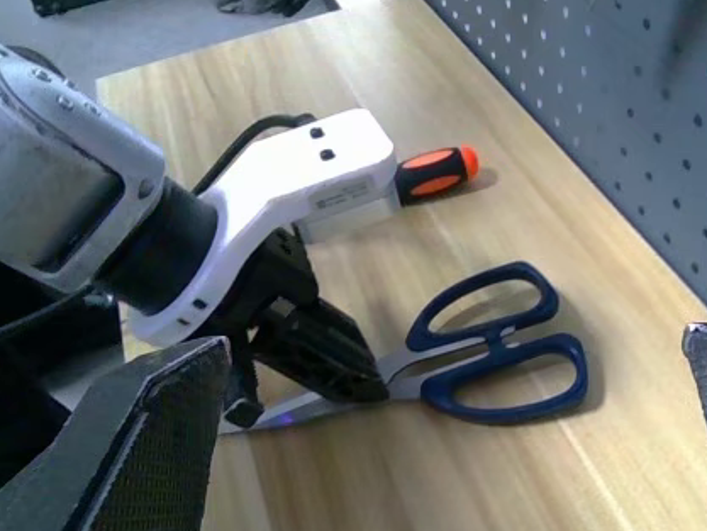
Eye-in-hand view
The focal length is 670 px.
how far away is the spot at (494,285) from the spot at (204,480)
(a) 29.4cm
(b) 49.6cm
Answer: a
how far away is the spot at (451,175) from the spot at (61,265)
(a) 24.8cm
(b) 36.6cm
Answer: a
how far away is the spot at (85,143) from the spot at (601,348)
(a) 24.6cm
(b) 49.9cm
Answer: a
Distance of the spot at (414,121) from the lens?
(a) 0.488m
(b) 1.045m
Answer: a
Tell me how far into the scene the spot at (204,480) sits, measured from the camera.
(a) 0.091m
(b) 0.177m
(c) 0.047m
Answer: a
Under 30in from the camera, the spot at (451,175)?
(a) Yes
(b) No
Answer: a
